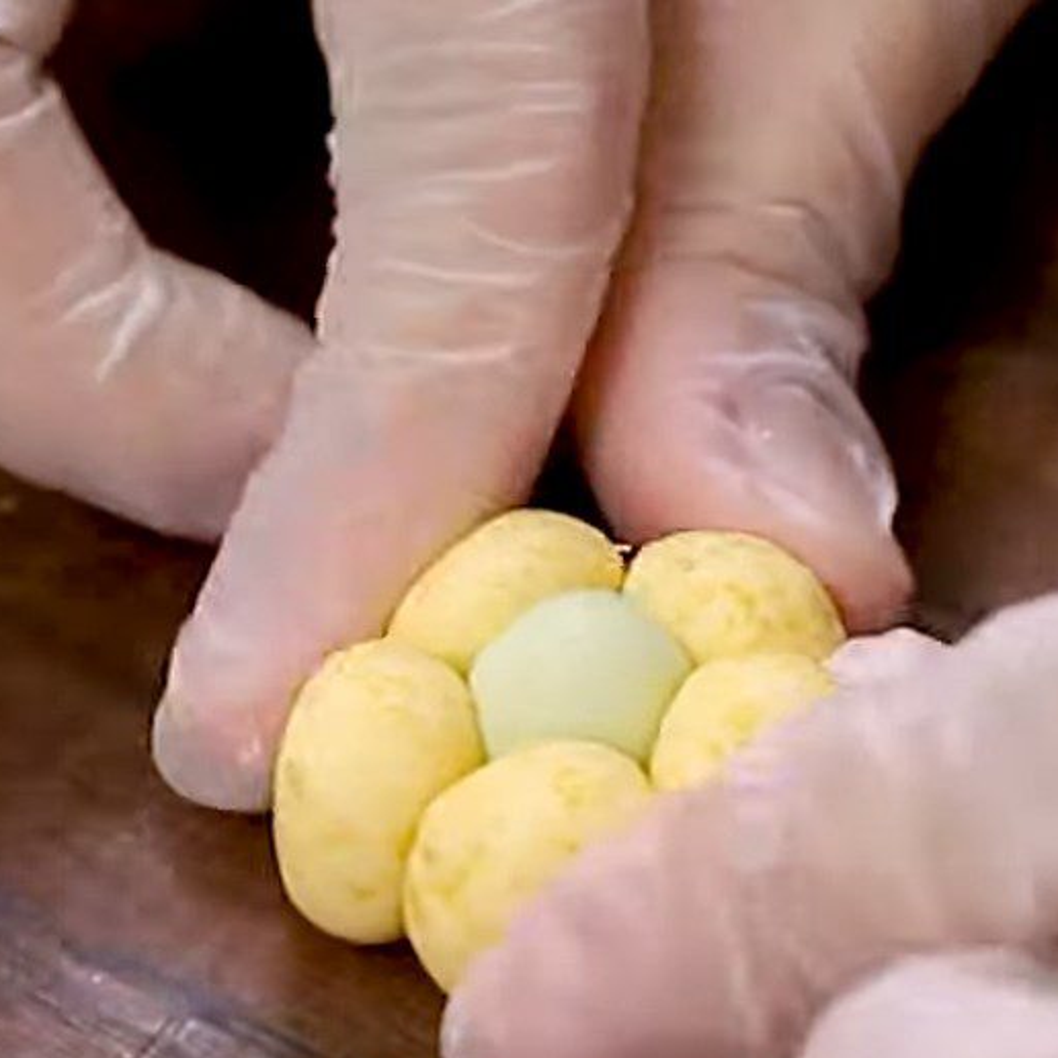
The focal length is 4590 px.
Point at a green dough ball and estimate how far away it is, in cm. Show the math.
Location: (579, 675)
Opposite edges: (474, 694), (687, 657)
Apparent size = sqrt((687 - 474)^2 + (694 - 657)^2) = 216 px
Physical size: about 1.2 cm
Distance = focal length * physical size / apparent size = 4590 * 1.2 / 216 = 25.5 cm
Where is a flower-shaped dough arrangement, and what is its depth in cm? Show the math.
Location: (530, 722)
Opposite edges: (283, 874), (792, 558)
Apparent size = sqrt((792 - 283)^2 + (874 - 558)^2) = 599 px
Physical size: about 3.3 cm
Distance = focal length * physical size / apparent size = 4590 * 3.3 / 599 = 25.3 cm
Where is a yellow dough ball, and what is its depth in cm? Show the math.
Location: (365, 782)
Opposite edges: (324, 929), (407, 646)
Apparent size = sqrt((407 - 324)^2 + (929 - 646)^2) = 295 px
Physical size: about 1.6 cm
Distance = focal length * physical size / apparent size = 4590 * 1.6 / 295 = 24.9 cm
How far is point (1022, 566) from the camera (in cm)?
27.7
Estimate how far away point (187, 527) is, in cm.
27.6
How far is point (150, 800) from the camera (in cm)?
26.7
